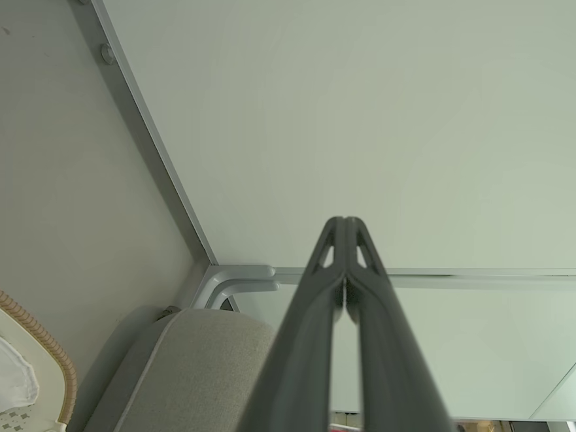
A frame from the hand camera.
Q: Which is nearer in depth, the point at (203, 418) or the point at (277, 242)?
A: point at (203, 418)
Q: Which is the far one, the point at (549, 291) or the point at (195, 40)?
A: point at (549, 291)
Q: Please determine how far apart the point at (59, 155) and the point at (573, 102) are. Answer in cm. Leave out the unit.
A: 86.1
Q: So how far away from us is the point at (59, 155) in this picture in cm? Leave out the unit.
A: 56.8
Q: Quick one: depth of the point at (573, 102) in cm? Leave out the unit.
A: 45.8
Q: Please verify whether the lens is less than 27 centimeters from the point at (295, 61). True or false?
A: false
Q: Can you measure the point at (203, 418) to the point at (295, 61) in cm? Leave out the unit.
A: 59.0
